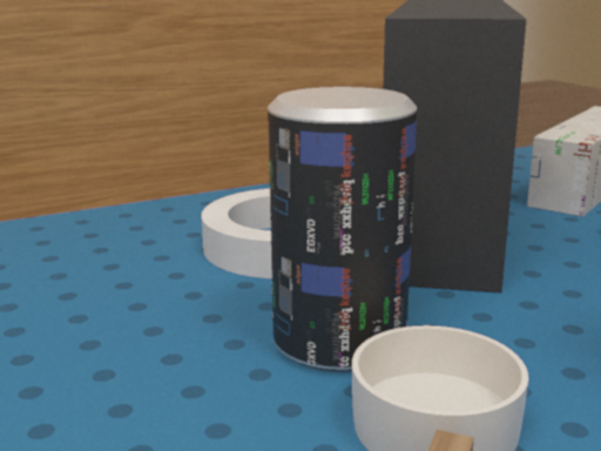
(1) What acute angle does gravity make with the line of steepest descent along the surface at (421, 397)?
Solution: ~90 degrees
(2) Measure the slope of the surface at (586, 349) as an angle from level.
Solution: ~0 degrees
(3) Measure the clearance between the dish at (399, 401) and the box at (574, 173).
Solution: ~11 inches
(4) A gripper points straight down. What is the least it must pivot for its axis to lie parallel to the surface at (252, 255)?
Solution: ~0 degrees
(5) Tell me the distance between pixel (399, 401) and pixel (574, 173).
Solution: ~12 inches
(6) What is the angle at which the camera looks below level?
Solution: ~19 degrees
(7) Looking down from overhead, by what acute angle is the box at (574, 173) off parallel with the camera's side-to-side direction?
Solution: ~53 degrees
